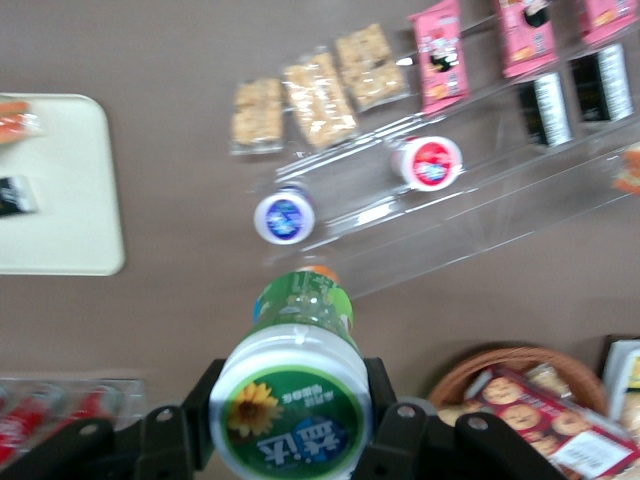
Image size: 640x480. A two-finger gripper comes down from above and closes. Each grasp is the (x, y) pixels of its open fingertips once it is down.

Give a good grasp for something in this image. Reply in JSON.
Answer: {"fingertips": [[256, 196], [318, 231]]}

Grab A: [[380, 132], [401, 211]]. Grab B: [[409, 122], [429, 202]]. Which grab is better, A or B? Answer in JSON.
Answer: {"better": "B", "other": "slips"}

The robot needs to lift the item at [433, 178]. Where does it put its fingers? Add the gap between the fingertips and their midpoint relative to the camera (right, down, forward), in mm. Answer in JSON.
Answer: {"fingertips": [[415, 196], [435, 127]], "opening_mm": 76, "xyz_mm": [109, -84, 416]}

